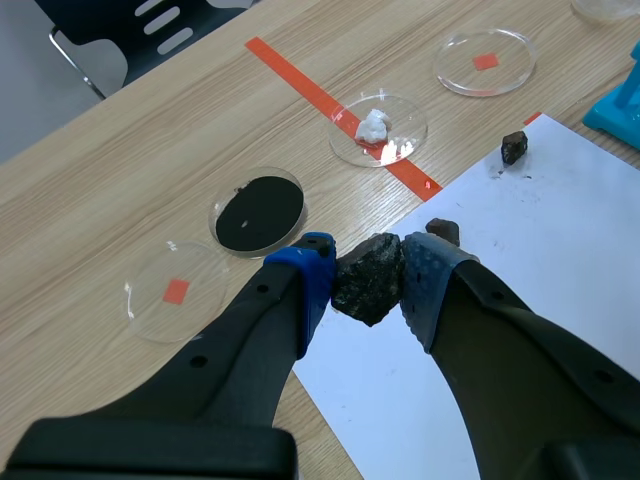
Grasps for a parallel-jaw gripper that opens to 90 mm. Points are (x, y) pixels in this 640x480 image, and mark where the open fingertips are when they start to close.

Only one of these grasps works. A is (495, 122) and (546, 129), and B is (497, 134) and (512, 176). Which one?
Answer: B

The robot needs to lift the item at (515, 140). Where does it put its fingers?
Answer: [[486, 148], [538, 158]]

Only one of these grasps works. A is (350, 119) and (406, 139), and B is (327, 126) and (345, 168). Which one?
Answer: A

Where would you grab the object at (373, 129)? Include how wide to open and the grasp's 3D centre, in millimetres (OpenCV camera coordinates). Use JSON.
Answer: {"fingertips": [[351, 125], [400, 135]], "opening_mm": 48, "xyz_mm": [48, -107, 359]}

